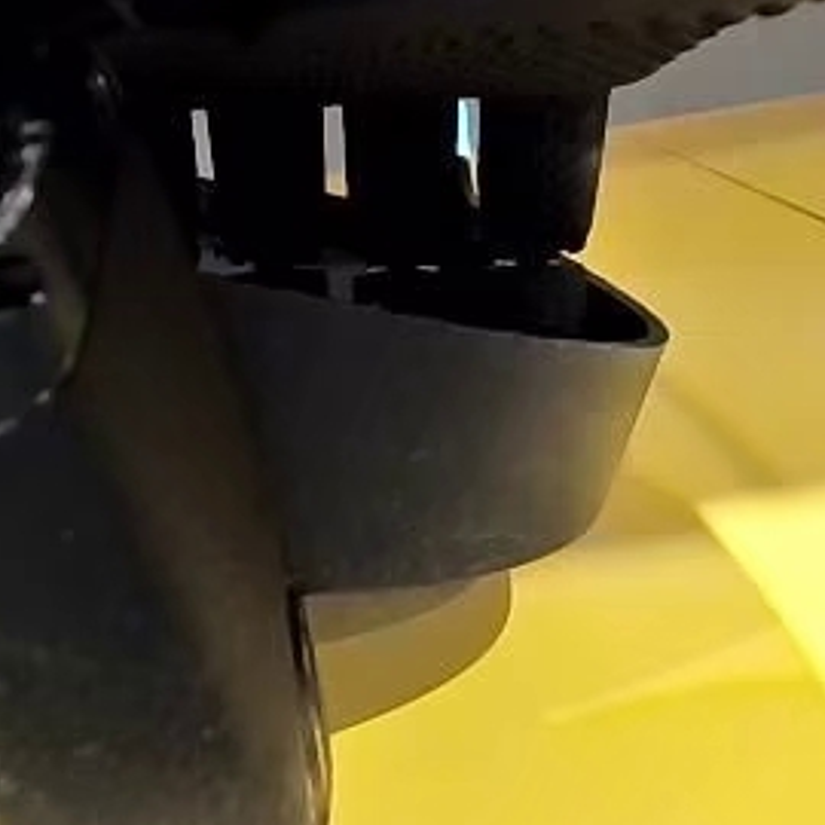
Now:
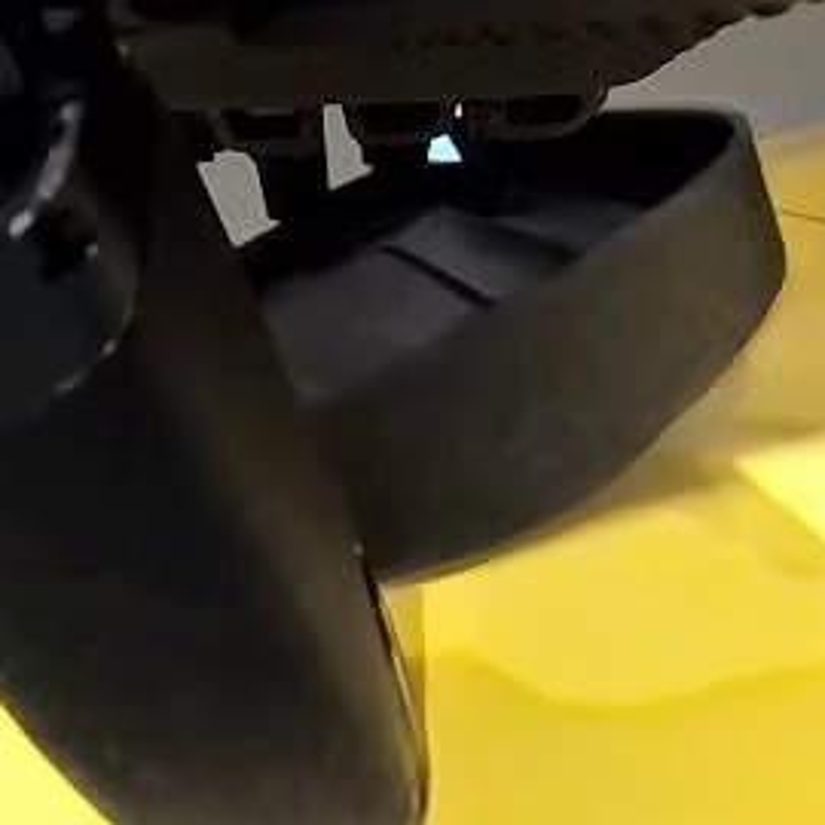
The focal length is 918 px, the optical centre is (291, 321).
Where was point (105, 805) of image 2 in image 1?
on the gripper
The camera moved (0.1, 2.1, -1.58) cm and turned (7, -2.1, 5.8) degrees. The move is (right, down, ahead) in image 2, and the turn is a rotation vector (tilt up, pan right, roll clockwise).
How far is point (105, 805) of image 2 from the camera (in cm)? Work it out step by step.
Match in image 1: it moves with the camera, so can't triangulate
Depth by eye ≈ 7.0 cm
